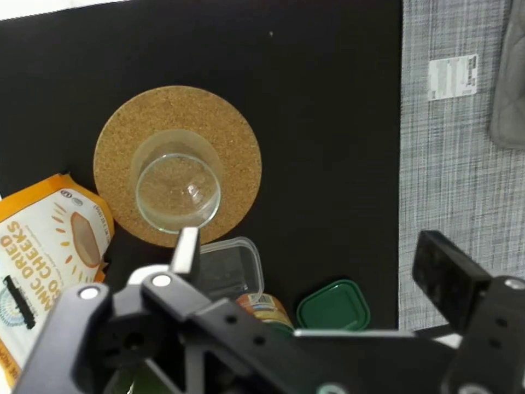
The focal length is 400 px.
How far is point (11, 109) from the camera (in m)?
0.403
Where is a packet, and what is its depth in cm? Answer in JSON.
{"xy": [23, 249], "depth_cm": 31.4}
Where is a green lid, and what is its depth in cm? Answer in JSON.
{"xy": [332, 310], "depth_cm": 52.9}
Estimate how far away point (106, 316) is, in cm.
10.4
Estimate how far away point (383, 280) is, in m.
0.535
